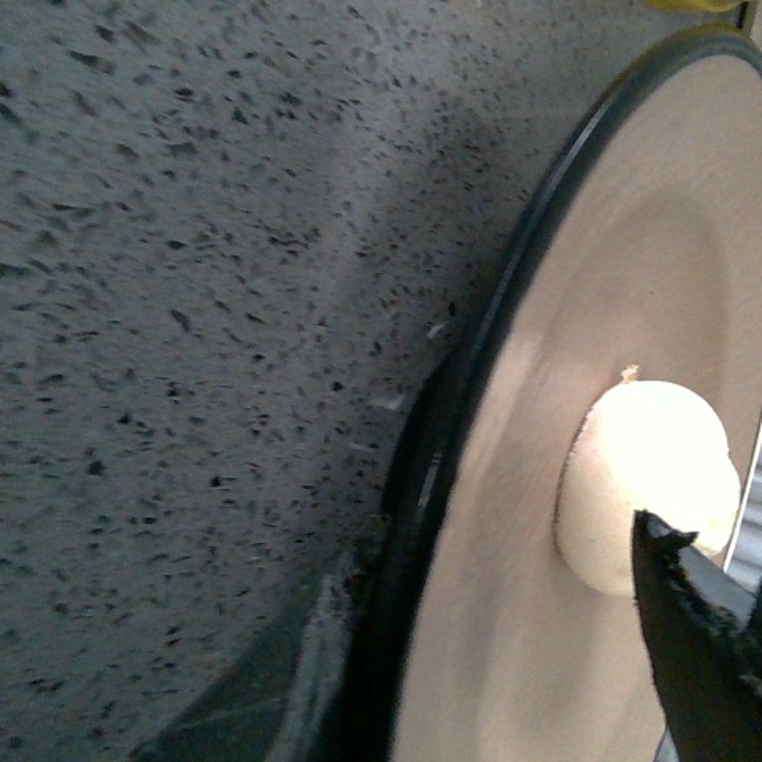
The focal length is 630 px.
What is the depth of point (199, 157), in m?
0.09
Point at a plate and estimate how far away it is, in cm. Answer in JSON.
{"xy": [640, 240], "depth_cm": 15.4}
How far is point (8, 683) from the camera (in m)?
0.09
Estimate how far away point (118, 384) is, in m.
0.09
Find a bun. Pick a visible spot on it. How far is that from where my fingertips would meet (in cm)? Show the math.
Where the fingertips would meet: at (499, 530), depth ≈ 10.0 cm
Bun: at (646, 462), depth ≈ 15.1 cm
Forward = object depth − fingertip depth = 15.1 − 10.0 = 5.1 cm
Right of the fingertips ≈ 3.9 cm
Down from the fingertips ≈ -0.5 cm
Straight-line distance = √(forward² + right² + down²) = √(5.1² + 3.9² + (-0.5)²) = 6.4 cm
